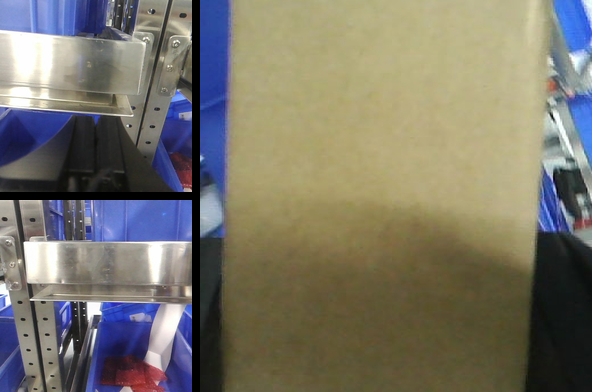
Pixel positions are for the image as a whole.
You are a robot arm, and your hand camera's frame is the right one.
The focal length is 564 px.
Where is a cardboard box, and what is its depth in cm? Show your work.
Pixel: (389, 126)
Edges: (230, 132), (541, 141)
Span in the image = √((541 - 230)² + (141 - 132)²) = 311 px
Actual span ≈ 4.8 cm
Distance = focal length · actual span / span in the image = 564 · 4.8 / 311 = 8.7 cm
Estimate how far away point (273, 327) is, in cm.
8.8
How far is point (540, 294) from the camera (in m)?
0.086
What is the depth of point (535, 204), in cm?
8.6
